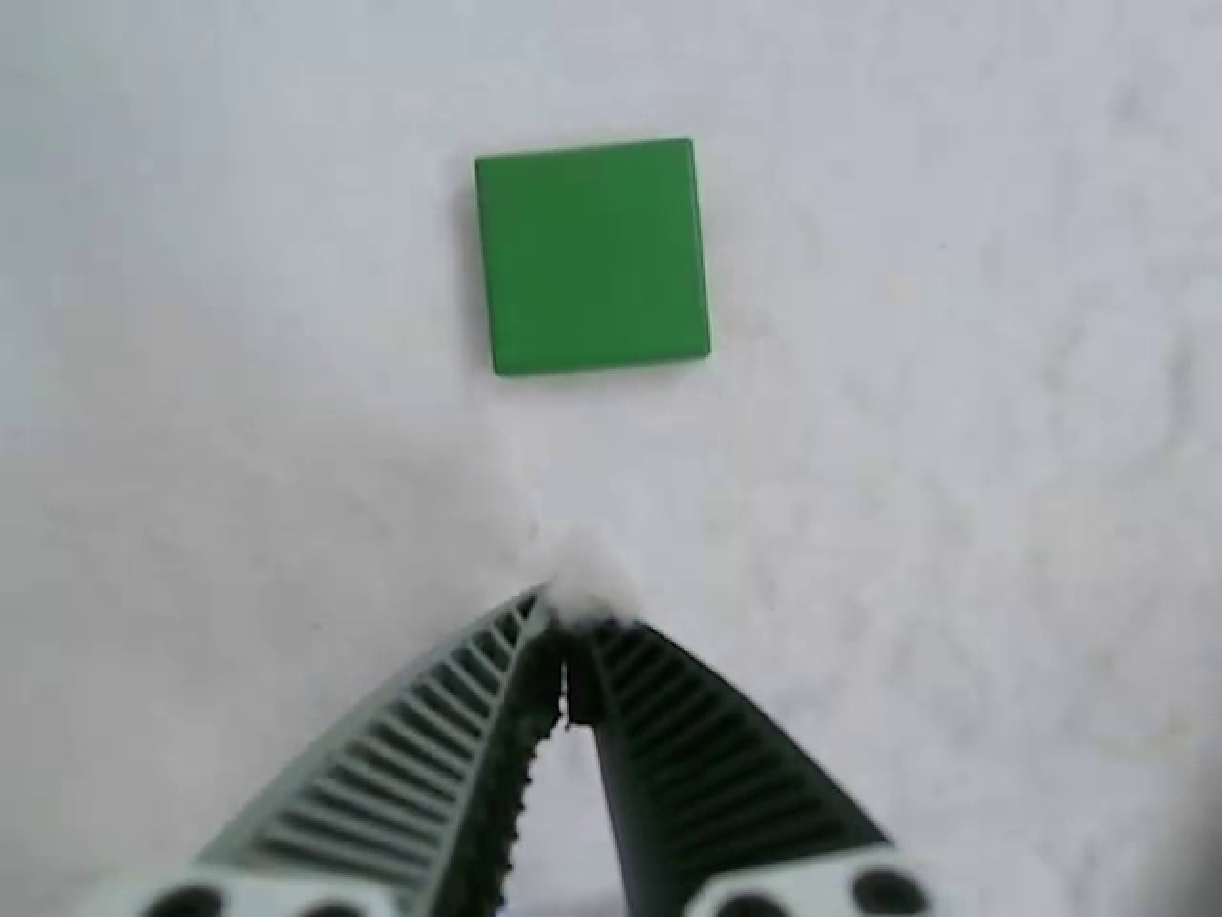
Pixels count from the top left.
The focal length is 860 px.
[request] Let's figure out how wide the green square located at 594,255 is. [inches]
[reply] 1.4
